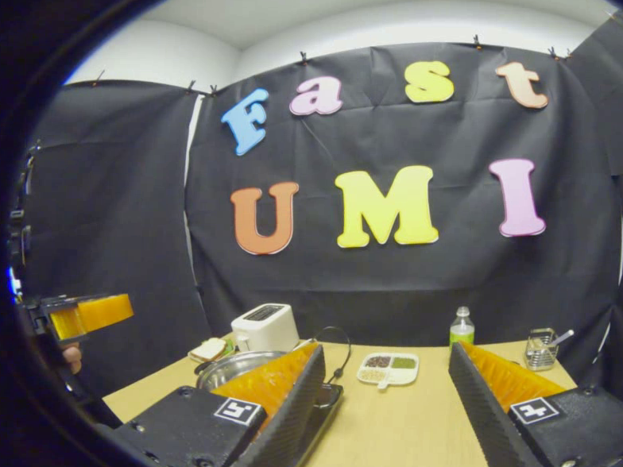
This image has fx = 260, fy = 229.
Input: Guess how far the spot at pixel (304,140) is from the lens. In cm, please. Just the number.
Output: 99.4
Input: What's the distance to the spot at pixel (391,283) from the camera position (cm)? Just the number.
Output: 83.2
Input: Please tell me the depth of the spot at pixel (579,133) as seen from the camera. In cm, please. Just the number.
Output: 47.1
